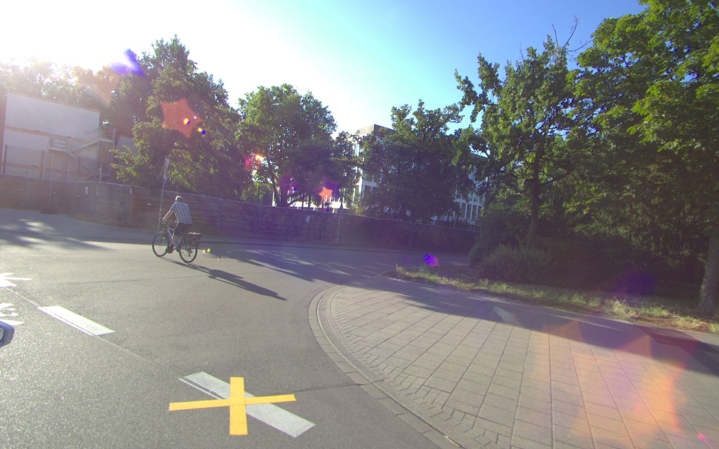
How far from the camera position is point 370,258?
66.4 ft

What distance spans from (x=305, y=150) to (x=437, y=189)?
1223cm

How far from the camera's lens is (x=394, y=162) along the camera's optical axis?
32.0 m

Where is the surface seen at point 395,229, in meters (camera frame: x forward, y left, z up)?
(31.12, -2.89, 0.43)

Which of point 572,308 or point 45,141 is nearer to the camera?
point 572,308

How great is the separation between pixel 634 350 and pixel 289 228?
21.4 metres

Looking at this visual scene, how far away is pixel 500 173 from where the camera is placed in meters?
16.3

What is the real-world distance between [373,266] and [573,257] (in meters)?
7.97

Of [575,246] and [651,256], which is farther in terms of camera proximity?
[651,256]

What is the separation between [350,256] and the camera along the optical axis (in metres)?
20.3

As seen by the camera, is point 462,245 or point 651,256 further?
point 462,245

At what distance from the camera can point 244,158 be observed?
2088 inches

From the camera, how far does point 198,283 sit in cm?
795

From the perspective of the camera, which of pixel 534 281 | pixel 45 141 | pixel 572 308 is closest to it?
pixel 572 308

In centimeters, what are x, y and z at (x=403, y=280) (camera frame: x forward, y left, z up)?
(1256, -143, -152)

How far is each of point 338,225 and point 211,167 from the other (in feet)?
31.8

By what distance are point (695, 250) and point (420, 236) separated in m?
18.9

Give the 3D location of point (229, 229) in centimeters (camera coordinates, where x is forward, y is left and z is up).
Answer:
(2282, 812, 30)

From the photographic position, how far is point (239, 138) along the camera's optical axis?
1792 inches

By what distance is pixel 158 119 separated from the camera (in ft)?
62.5

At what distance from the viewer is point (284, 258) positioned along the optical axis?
49.7 feet

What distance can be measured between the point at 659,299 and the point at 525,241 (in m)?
4.96

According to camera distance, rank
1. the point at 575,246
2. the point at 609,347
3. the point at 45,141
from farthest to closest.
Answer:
the point at 45,141
the point at 575,246
the point at 609,347
